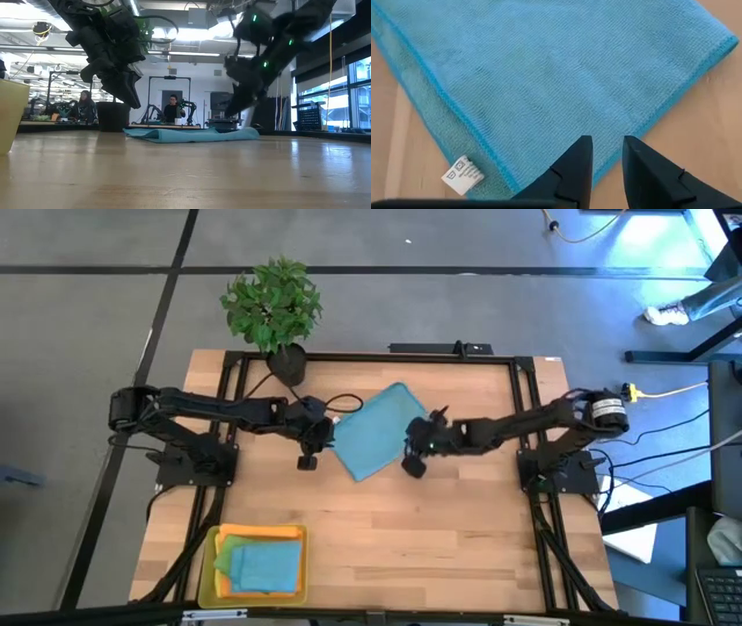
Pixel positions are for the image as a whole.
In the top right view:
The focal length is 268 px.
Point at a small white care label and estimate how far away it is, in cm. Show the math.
Position in the image: (463, 174)
Endpoints: (451, 187), (473, 165)
Span in pixels = sqrt((473 - 451)^2 + (187 - 165)^2) = 31 px
True span: about 2.0 cm
Depth = focal length * true span / span in pixels = 268 * 2.0 / 31 = 17.3 cm
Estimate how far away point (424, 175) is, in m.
0.185
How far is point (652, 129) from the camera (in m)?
0.176
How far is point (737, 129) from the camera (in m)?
0.169
